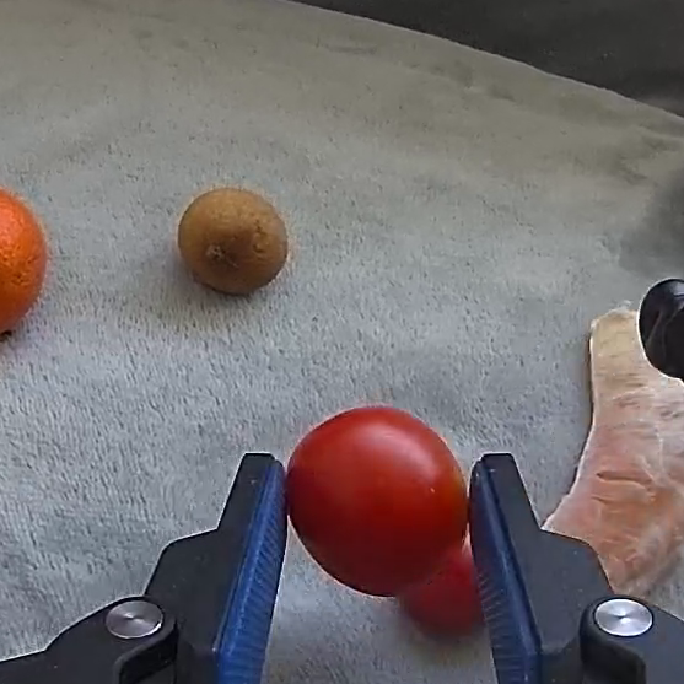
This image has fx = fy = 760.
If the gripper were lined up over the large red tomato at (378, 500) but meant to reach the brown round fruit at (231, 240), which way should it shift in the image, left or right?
left

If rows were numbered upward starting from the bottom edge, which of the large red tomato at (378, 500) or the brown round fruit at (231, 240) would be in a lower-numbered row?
the large red tomato

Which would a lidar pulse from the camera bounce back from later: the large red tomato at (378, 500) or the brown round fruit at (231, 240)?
the brown round fruit

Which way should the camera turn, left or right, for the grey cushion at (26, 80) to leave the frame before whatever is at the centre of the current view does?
right

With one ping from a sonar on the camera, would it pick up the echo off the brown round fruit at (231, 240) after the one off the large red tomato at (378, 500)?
yes

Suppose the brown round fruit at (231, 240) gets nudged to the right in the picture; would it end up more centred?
yes

